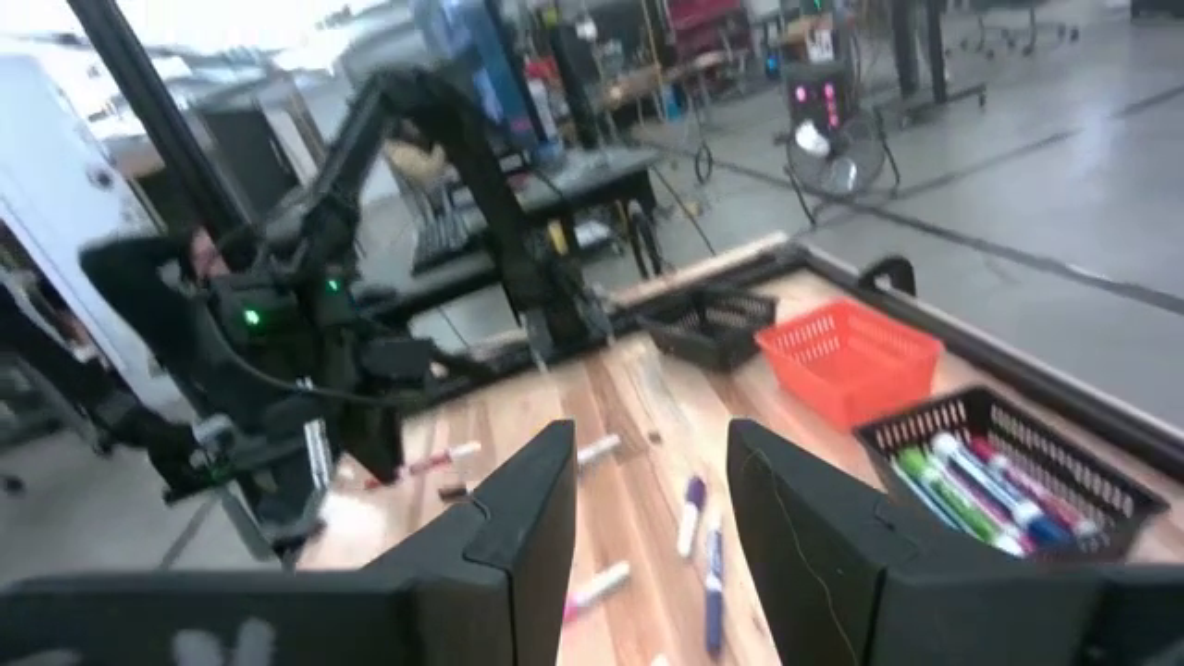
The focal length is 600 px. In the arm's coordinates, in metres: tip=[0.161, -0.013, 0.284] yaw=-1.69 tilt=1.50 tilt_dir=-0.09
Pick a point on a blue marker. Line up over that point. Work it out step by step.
Blue marker: at (713, 583)
Spot straight below the gripper: below the picture
Gap right in the picture ≈ -0.002 m
Gap up in the picture ≈ 0.232 m
Picture right, in the arm's axes = (cos(yaw), sin(yaw)) = (cos(-1.69), sin(-1.69)) = (-0.119, -0.993)
Picture up, in the arm's axes = (-sin(yaw), cos(yaw)) = (0.993, -0.119)
Move = gap right × picture right + gap up × picture up = -0.002 × (-0.119, -0.993) + 0.232 × (0.993, -0.119) = (0.231, -0.026) m
Target = tip + move = (0.161, -0.013) + (0.231, -0.026) = (0.392, -0.039) m
Length of the move = √(0.231² + (-0.026)²) = 0.232 m
Lined up before the move (within 0.02 m)? 0.232 ≥ 0.02, so no
